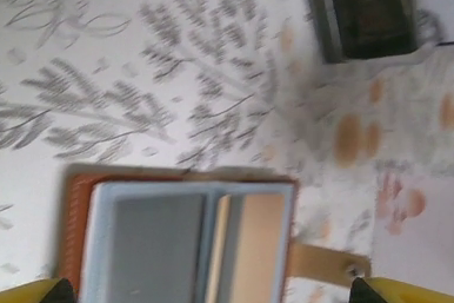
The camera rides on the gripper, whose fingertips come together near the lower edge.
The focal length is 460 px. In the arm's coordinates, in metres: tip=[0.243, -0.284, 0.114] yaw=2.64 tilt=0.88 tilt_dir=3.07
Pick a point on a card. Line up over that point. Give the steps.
Card: at (418, 231)
Spot straight below the gripper: (4, 210)
Offset right in the picture ≈ 0.135 m
Offset up in the picture ≈ -0.023 m
Picture right, in the arm's axes = (cos(yaw), sin(yaw)) = (cos(2.64), sin(2.64)) = (-0.877, 0.481)
Picture up, in the arm's axes = (-sin(yaw), cos(yaw)) = (-0.481, -0.877)
Move = offset right × picture right + offset up × picture up = 0.135 × (-0.877, 0.481) + (-0.023) × (-0.481, -0.877) = (-0.107, 0.085) m
Goal = tip + move = (0.243, -0.284) + (-0.107, 0.085) = (0.136, -0.199) m
Distance to move = √((-0.107)² + 0.085²) = 0.137 m
Already lined up (within 0.02 m)? 0.137 ≥ 0.02, so no
